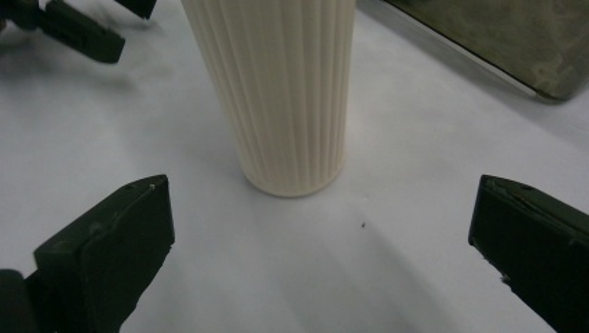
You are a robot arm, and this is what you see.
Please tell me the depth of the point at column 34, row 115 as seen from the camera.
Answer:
0.197 m
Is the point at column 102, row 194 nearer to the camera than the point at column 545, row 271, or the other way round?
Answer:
The point at column 545, row 271
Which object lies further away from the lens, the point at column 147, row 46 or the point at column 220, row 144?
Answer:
The point at column 147, row 46
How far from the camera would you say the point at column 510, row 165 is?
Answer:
0.152 m
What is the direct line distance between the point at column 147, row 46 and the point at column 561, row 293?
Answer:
0.265 m
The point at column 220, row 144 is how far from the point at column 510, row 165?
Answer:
0.154 m
